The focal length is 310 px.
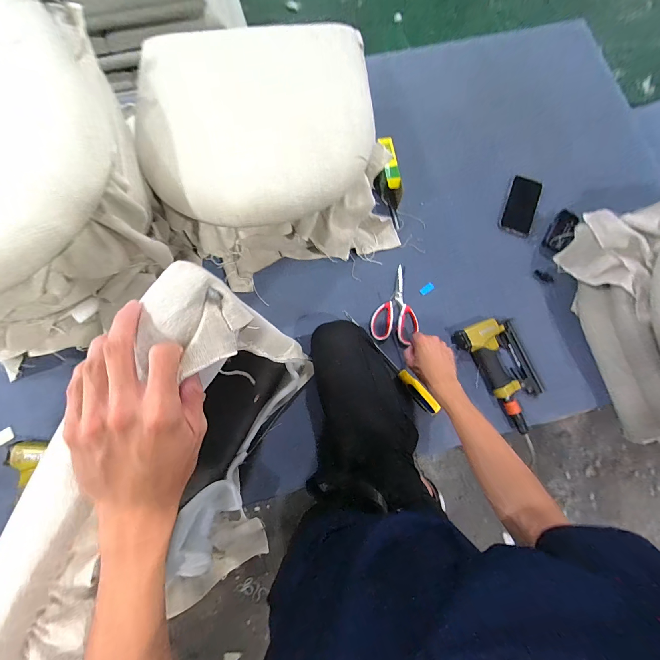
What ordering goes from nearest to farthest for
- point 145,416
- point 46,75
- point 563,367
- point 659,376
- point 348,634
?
point 145,416, point 348,634, point 46,75, point 659,376, point 563,367

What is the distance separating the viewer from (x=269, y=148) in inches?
20.41

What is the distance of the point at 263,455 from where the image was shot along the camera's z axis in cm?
65.6

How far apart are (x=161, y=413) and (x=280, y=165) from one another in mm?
450

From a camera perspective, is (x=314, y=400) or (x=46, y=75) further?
(x=314, y=400)

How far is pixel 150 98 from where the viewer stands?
0.565 metres

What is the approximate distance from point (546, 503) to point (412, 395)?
1.021 feet

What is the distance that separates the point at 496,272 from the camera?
804 millimetres

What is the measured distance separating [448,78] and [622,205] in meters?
0.549

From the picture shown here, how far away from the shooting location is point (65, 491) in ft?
0.788

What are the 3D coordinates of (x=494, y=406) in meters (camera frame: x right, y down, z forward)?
(0.367, 0.170, 0.692)

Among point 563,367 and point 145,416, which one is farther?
point 563,367

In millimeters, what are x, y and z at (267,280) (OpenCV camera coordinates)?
(-151, -119, 743)

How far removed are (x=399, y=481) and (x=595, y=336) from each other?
0.568 m

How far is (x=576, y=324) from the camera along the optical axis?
73.0 cm

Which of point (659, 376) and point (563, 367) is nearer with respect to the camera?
point (659, 376)

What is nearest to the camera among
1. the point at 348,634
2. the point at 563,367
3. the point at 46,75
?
the point at 348,634

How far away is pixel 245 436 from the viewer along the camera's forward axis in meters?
0.612

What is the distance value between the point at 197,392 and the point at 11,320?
549 millimetres

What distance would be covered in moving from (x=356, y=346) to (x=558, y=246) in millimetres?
581

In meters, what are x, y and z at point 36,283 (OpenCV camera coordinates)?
(-0.410, -0.065, 0.433)

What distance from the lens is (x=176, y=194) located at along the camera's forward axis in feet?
1.773

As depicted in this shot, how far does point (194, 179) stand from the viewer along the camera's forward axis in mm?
522
